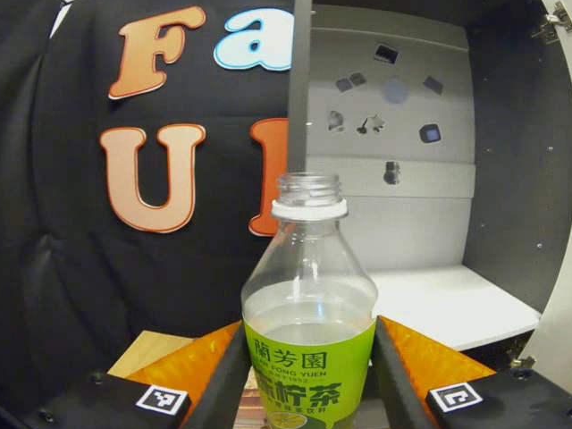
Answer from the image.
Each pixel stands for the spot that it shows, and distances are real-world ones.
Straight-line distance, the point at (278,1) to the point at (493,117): sixty-six centimetres.
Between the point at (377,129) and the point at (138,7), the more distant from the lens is the point at (138,7).
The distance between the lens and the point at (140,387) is seven centimetres.
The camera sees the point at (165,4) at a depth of fifty-eight centimetres.
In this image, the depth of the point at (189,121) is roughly sixty-three centimetres.
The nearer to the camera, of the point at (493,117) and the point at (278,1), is the point at (493,117).
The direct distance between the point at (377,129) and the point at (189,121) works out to forty-four centimetres.
